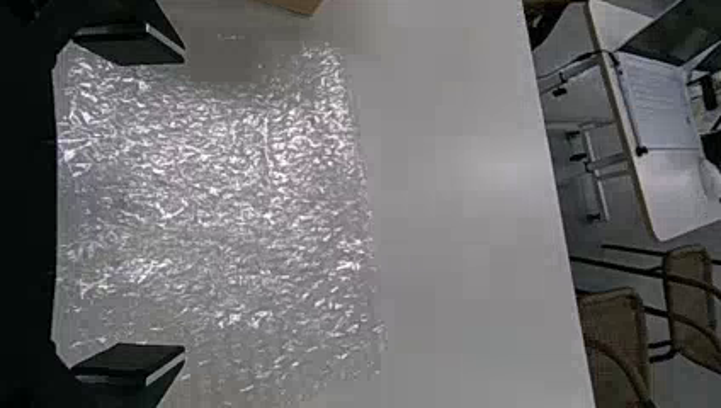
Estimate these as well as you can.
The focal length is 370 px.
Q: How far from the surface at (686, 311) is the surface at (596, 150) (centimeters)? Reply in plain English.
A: Measured in 3D, the distance from the surface at (596, 150) to the surface at (686, 311) is 95.8 cm.
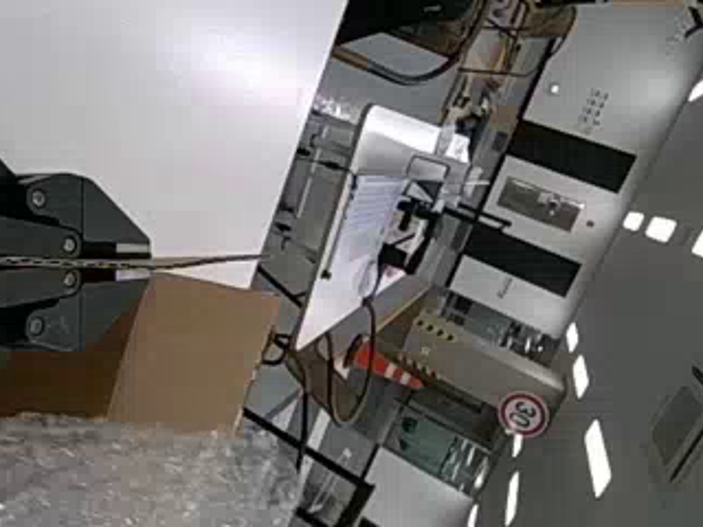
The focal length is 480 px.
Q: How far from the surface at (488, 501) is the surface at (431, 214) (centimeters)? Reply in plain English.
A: Measured in 3D, the distance from the surface at (431, 214) to the surface at (488, 501) is 788.7 cm.
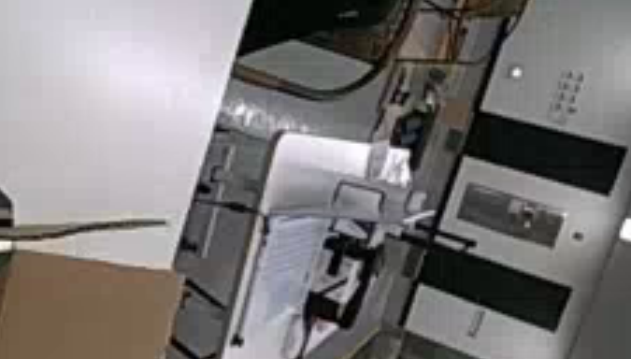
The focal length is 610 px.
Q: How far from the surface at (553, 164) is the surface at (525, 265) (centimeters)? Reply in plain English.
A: Measured in 3D, the distance from the surface at (525, 265) to the surface at (553, 164) is 150.7 cm.
